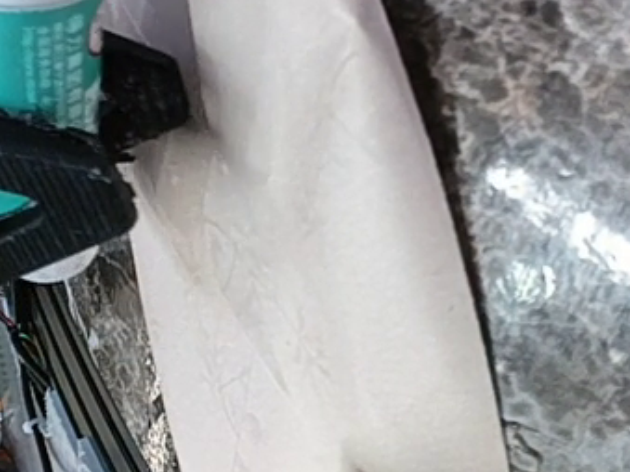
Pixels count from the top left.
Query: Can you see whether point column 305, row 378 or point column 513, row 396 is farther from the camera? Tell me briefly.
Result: Point column 305, row 378, by depth.
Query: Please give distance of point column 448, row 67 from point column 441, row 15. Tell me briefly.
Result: Estimated: 6 millimeters.
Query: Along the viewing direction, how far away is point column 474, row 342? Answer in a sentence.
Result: Point column 474, row 342 sits about 72 millimeters away.
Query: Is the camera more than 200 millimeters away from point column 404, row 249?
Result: No
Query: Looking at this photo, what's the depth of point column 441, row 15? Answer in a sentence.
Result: It's about 69 millimeters away.
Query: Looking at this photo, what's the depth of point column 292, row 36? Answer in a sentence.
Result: That's 79 millimeters.
